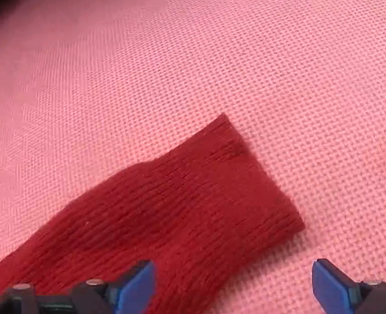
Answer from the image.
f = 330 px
In this image, the sleeve at pixel (193, 208) is behind the surface at (229, 307) by roughly 2.5 centimetres.
In this image, the surface at (33, 182) is behind the surface at (47, 256) by roughly 5.6 centimetres.
In this image, the surface at (175, 16) is behind the surface at (294, 26) by roughly 5.2 centimetres.
In this image, the surface at (65, 135) is behind the surface at (250, 174) by roughly 7.5 centimetres.
